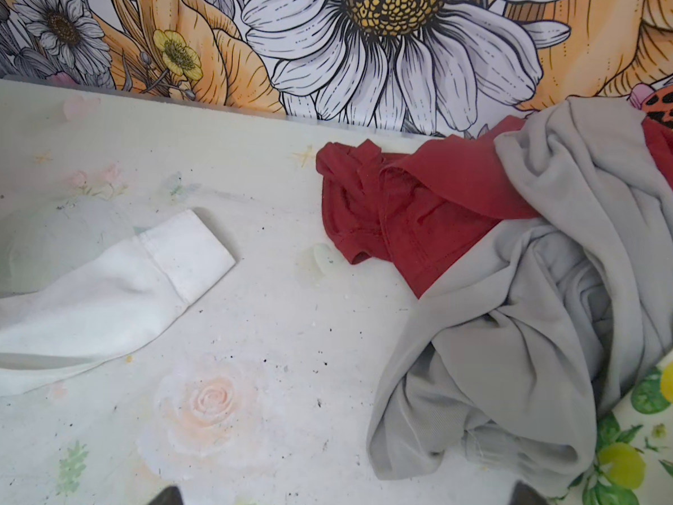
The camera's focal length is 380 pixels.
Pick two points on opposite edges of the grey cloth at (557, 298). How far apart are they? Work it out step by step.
True size ≈ 27.2 cm
Edges: (481, 457), (641, 128)
Size in pixels = √((641 - 481)² + (457 - 128)²) = 366 px
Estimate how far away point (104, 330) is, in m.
0.344
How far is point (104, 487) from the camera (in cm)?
28.0
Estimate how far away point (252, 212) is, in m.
0.399
